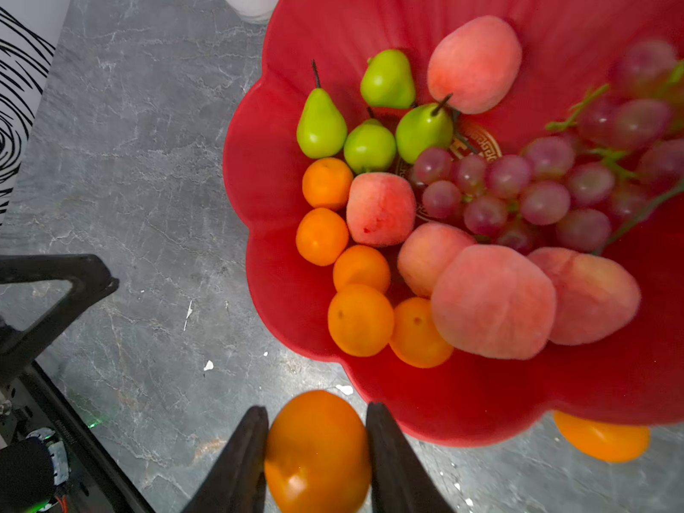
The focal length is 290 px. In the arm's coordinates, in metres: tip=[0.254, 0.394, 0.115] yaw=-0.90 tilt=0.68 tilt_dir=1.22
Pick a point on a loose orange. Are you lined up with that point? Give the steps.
Loose orange: at (600, 439)
Spot straight below the gripper: (312, 418)
Error right in the image ~ 0.104 m
Error up in the image ~ -0.022 m
Image right, in the arm's axes = (cos(yaw), sin(yaw)) = (cos(-0.90), sin(-0.90)) = (0.622, -0.783)
Image up, in the arm's axes = (-sin(yaw), cos(yaw)) = (0.783, 0.622)
Move = error right * image right + error up * image up = 0.104 * (0.622, -0.783) + (-0.022) * (0.783, 0.622) = (0.047, -0.095) m
New position = tip + move = (0.254, 0.394) + (0.047, -0.095) = (0.301, 0.299) m
Length of the move = sqrt(0.047**2 + (-0.095)**2) = 0.106 m
Lined up (within 0.02 m)? 0.106 >= 0.02, so no
